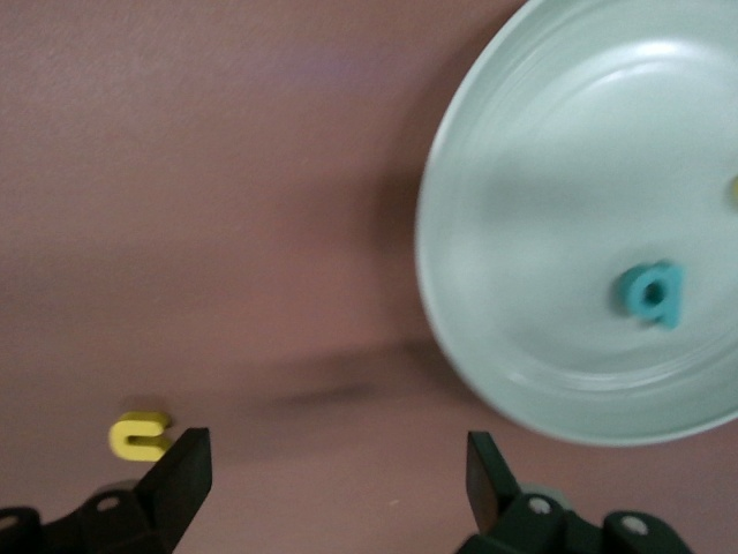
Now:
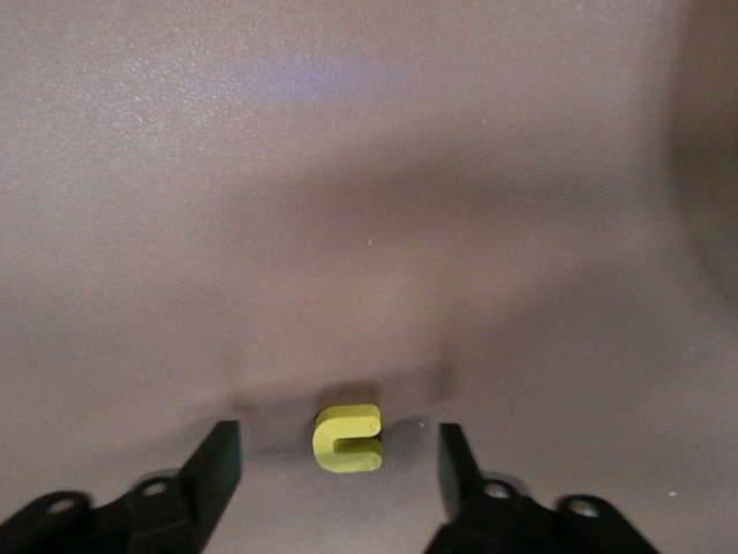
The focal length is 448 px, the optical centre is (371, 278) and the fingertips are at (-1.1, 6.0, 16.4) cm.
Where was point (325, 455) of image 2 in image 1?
[118, 445]
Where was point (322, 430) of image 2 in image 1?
[118, 427]
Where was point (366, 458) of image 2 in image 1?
[151, 451]
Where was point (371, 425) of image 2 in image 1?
[155, 428]
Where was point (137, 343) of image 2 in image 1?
out of view
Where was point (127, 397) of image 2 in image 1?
out of view
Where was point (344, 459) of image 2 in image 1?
[133, 450]
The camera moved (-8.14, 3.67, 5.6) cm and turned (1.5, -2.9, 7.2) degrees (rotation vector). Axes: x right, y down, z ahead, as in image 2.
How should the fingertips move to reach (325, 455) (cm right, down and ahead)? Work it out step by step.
In image 1: (118, 445)
Lens distortion: small
Without the rotation = (118, 445) rotated by (-1.5, 2.9, -7.2) degrees = (168, 483)
Shift in x = 168 - 325 = -157 px
Pixels from centre = 168 - 371 = -203 px
Depth = (focal length * move right - pixels from centre * move ahead) / shift = (448 * (-8.14) - (-203) * 5.6) / (-157) = (-3646.72 - (-1136.8)) / (-157) = -2509.92 / (-157) = 16.0 cm
Right of the camera = (x - centre x) * depth / focal length = (325 - 371) * 16.0 / 448 = -1.6 cm
Down from the camera = (y - centre y) * depth / focal length = (455 - 278) * 16.0 / 448 = 6.3 cm
From the fingertips = (right, down, depth) - fingertips = (-1.6, 6.3, 16.0) - (-1.1, 6.0, 16.4) = (-0.5, 0.3, -0.4) cm
Between the fingers? yes
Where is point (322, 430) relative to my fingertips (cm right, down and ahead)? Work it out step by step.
In image 1: (118, 427)
Lens distortion: small
Without the rotation = (118, 427) rotated by (-1.5, 2.9, -7.2) degrees = (166, 465)
Shift in x = 166 - 322 = -156 px
Pixels from centre = 166 - 371 = -205 px
Depth = (focal length * move right - pixels from centre * move ahead) / shift = (448 * (-8.14) - (-205) * 5.6) / (-156) = (-3646.72 - (-1148)) / (-156) = -2498.72 / (-156) = 16.0 cm
Right of the camera = (x - centre x) * depth / focal length = (322 - 371) * 16.0 / 448 = -1.8 cm
Down from the camera = (y - centre y) * depth / focal length = (430 - 278) * 16.0 / 448 = 5.4 cm
From the fingertips = (right, down, depth) - fingertips = (-1.8, 5.4, 16.0) - (-1.1, 6.0, 16.4) = (-0.7, -0.6, -0.4) cm
Between the fingers? yes
